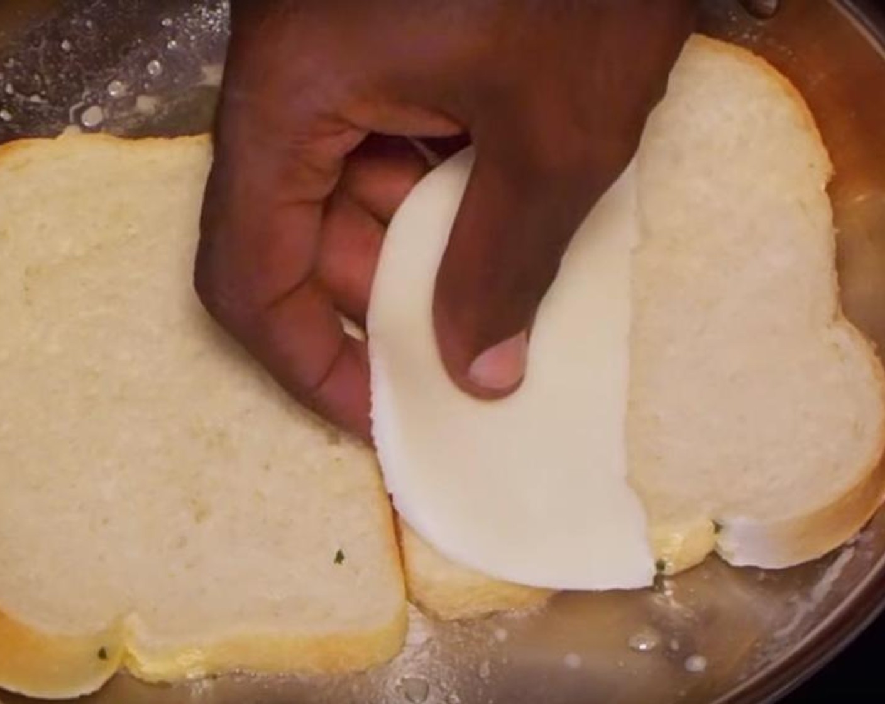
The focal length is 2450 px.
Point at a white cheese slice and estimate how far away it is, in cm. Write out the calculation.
Location: (531, 437)
Endpoints: (460, 153), (552, 585)
Size in pixels = √((552 - 460)² + (585 - 153)²) = 442 px
True size ≈ 11.5 cm
Distance from the camera = focal length · true size / size in pixels = 2450 · 11.5 / 442 = 63.7 cm
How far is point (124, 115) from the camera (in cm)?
73.3
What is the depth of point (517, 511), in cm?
63.9
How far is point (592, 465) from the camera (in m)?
0.640
